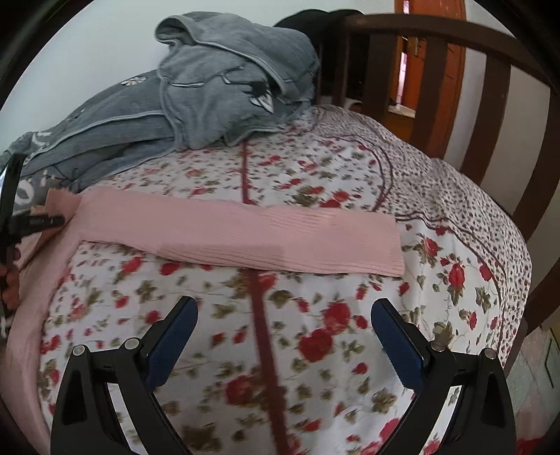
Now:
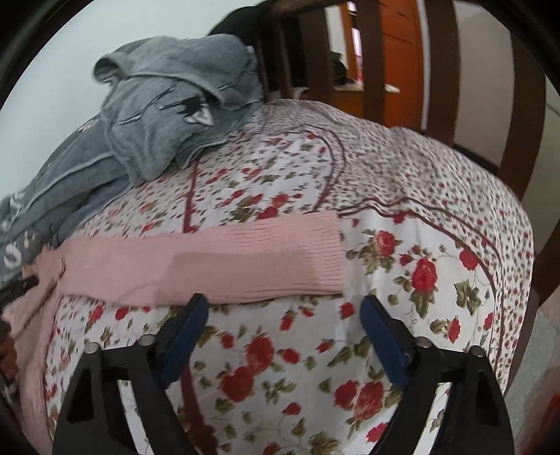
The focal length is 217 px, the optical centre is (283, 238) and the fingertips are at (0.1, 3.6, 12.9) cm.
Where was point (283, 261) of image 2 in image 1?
[353, 245]
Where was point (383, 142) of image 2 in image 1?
[425, 169]
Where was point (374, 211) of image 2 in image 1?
[423, 222]
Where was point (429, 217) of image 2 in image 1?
[461, 236]
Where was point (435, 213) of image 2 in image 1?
[464, 234]
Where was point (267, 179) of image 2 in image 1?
[325, 175]
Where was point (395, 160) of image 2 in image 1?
[436, 186]
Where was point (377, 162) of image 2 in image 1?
[420, 184]
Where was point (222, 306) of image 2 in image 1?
[296, 274]
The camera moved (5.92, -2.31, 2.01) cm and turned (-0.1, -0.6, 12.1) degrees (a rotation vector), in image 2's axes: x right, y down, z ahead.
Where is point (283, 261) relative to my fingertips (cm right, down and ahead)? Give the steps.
Same point in image 1: (353, 245)
Lens distortion: small
Corrected for the turn = (353, 245) rotated by (0.1, 0.6, -12.1) degrees = (355, 230)
Disparity in x = 355 - 283 = 72 px
Pixels from centre = 355 - 283 = 72 px
Depth = (focal length * move right - pixels from centre * move ahead) / disparity = (217 * 5.92 - 72 * 2.01) / 72 = (1284.64 - 144.72) / 72 = 1139.92 / 72 = 15.8 cm
Right of the camera = (x - centre x) * depth / focal length = (283 - 283) * 15.8 / 217 = 0.0 cm
Down from the camera = (y - centre y) * depth / focal length = (261 - 238) * 15.8 / 217 = 1.7 cm
Offset = (right, down, depth) - fingertips = (0.0, 1.7, 15.8) - (0.1, 3.6, 12.9) = (-0.1, -1.9, 2.9) cm
Between the fingers? no
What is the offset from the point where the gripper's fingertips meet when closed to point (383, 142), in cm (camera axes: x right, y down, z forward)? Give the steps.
Same point in image 1: (425, 169)
Lens distortion: too large to triangulate
Estimated depth ~ 23.8 cm
Right of the camera ~ 12.9 cm
Down from the camera ~ -12.4 cm
Offset = (right, down, depth) - fingertips = (12.9, -12.4, 23.8) - (0.1, 3.6, 12.9) = (12.8, -16.0, 10.9) cm
Between the fingers? no
